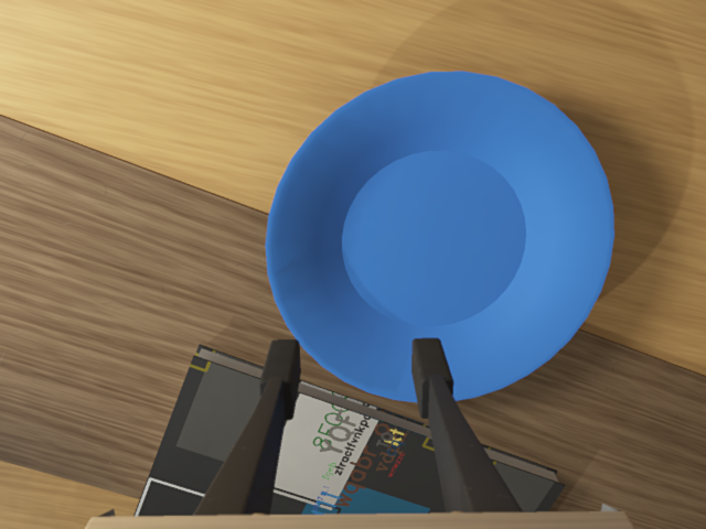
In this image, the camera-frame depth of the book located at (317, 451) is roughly thirty-two centimetres.
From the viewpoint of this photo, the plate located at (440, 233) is twenty-eight centimetres away.
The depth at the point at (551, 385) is thirty-two centimetres.
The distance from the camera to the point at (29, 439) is thirty-three centimetres.
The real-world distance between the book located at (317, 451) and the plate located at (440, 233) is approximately fifteen centimetres.
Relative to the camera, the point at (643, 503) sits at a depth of thirty-five centimetres.
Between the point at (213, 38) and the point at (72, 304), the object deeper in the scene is the point at (72, 304).
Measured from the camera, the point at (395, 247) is twenty-nine centimetres away.
